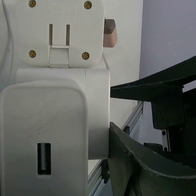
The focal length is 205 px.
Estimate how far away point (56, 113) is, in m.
0.084
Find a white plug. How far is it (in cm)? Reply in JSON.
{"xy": [59, 27], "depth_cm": 13.9}
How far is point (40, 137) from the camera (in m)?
0.084
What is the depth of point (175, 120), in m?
0.225
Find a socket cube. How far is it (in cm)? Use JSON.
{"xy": [53, 120], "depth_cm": 8.4}
